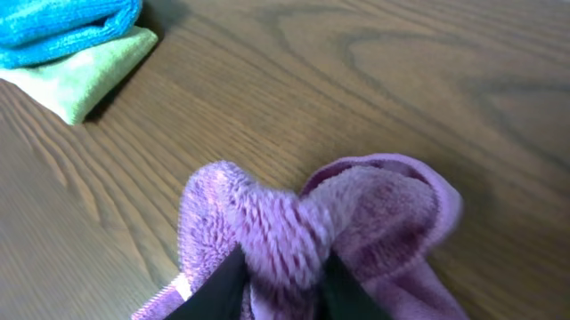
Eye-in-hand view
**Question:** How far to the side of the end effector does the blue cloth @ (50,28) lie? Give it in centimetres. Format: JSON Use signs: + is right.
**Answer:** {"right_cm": -22.8}

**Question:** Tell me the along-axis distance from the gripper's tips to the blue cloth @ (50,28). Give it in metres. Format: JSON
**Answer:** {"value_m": 0.233}

